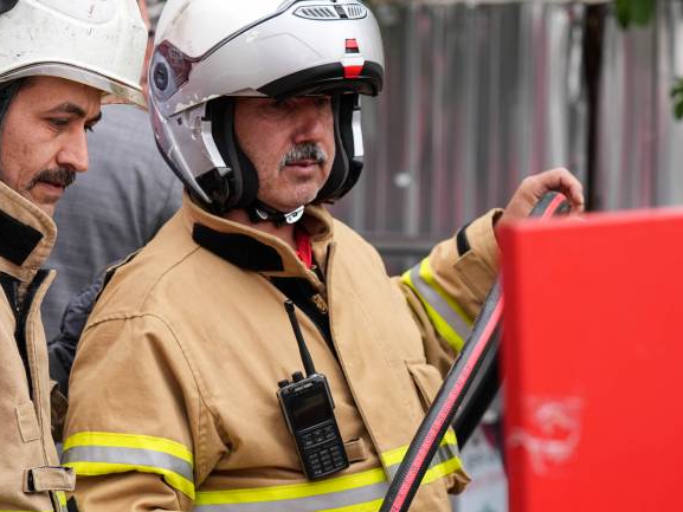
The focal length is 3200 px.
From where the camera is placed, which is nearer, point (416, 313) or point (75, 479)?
point (75, 479)

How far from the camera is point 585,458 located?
2793 millimetres

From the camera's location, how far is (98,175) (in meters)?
7.08

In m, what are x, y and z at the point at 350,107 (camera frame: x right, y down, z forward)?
(0.02, -0.26, 5.66)

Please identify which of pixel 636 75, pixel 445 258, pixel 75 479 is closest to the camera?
pixel 75 479

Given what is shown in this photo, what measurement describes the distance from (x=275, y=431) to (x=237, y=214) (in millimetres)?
602

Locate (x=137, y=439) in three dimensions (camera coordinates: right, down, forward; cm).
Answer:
(-30, 27, 479)

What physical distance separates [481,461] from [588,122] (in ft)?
6.55

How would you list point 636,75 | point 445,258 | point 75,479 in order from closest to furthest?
point 75,479
point 445,258
point 636,75

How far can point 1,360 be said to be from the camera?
455 cm

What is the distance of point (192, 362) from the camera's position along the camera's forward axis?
16.1 ft

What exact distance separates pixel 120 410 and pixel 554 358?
2159mm

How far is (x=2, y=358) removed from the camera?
4550mm

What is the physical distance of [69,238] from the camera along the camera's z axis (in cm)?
700

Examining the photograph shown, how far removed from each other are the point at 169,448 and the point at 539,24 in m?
8.90

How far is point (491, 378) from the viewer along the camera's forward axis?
6648 mm

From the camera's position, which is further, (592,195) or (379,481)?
(592,195)

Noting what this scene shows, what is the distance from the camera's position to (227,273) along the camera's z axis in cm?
521

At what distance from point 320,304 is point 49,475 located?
934 mm

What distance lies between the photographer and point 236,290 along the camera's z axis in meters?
5.18

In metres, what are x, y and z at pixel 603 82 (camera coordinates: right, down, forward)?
(1.11, -0.74, 13.51)

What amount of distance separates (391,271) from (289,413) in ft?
25.1
